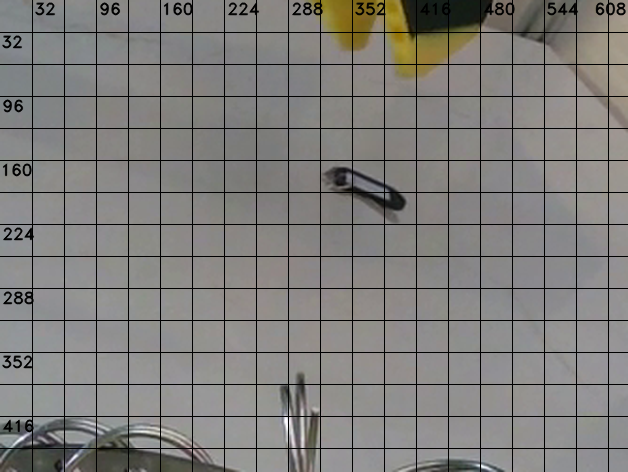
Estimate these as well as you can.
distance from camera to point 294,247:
38.7 centimeters
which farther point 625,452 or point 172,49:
Point 172,49
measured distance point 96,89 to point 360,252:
17.7 centimeters
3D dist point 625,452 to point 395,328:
13.2 centimeters
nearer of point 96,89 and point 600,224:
Point 96,89
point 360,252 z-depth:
40.6 centimeters
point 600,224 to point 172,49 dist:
33.4 centimeters
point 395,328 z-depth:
37.2 centimeters
